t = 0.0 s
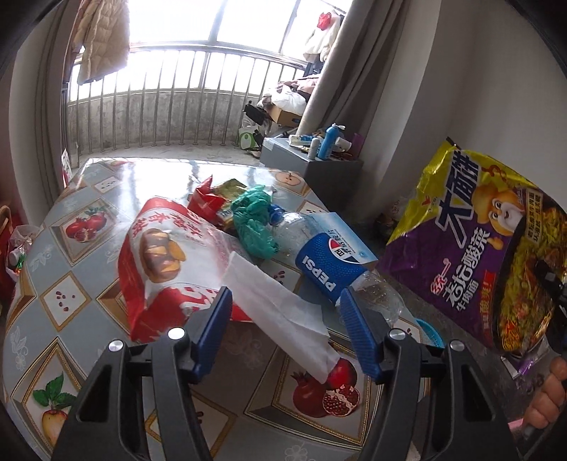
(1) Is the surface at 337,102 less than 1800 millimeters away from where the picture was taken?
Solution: yes
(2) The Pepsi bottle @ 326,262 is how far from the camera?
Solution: 257 millimeters
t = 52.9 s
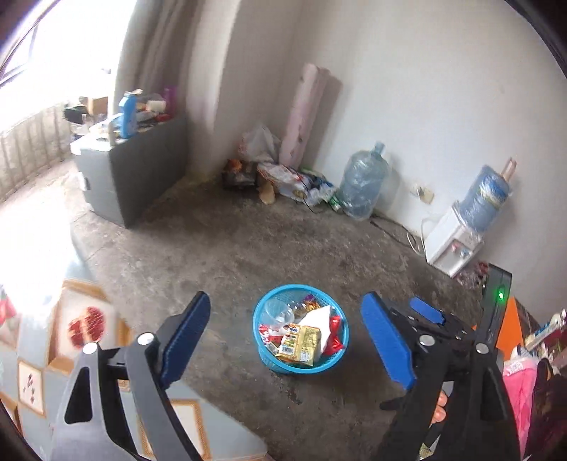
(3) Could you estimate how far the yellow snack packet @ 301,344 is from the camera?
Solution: 477 millimeters
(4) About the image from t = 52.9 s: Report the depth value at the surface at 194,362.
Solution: 553 millimeters
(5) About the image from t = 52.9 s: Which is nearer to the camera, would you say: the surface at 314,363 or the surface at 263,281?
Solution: the surface at 314,363
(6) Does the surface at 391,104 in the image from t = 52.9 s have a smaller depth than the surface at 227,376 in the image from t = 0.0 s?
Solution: no
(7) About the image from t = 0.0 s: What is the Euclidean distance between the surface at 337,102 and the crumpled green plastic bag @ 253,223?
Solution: 1332 millimeters
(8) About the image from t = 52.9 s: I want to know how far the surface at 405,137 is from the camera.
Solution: 1112 millimeters
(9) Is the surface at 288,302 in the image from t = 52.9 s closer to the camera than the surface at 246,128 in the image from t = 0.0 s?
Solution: yes
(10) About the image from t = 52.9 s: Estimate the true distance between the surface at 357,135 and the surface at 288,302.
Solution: 1184 millimeters
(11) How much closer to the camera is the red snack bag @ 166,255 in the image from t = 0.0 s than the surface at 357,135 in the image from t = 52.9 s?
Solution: 1099 millimeters
